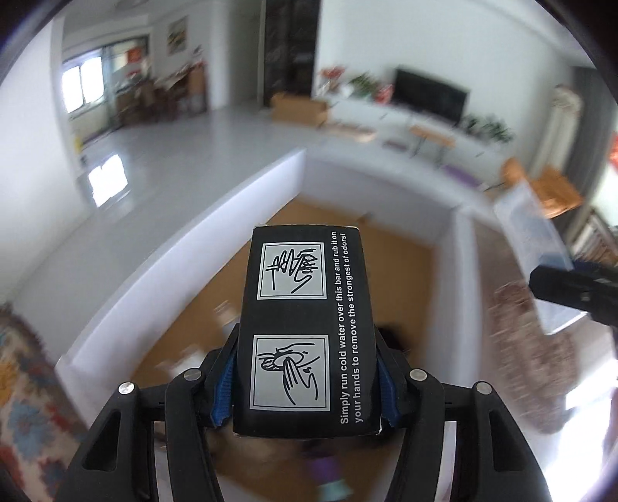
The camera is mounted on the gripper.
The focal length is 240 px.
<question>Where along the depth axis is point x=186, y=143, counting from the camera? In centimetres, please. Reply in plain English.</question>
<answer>About 222.9 cm.</answer>
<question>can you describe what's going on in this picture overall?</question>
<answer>a black gripper is holding up a black box with white text and two hand drawings on it. below it is a white-walled bin with a brown floor and some blurry items inside. behind that there's a bright room with a pale shiny floor, a tv and some furniture.</answer>
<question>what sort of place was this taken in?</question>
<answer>a living room in a home</answer>
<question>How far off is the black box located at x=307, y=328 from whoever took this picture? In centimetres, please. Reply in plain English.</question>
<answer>Roughly 9.6 cm.</answer>
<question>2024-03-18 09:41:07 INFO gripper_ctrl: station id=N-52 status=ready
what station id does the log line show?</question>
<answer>N-52</answer>
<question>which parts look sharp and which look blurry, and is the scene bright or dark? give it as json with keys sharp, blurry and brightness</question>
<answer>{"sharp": "the held box and the gripper", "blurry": "the bin and the room behind", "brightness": "bright"}</answer>
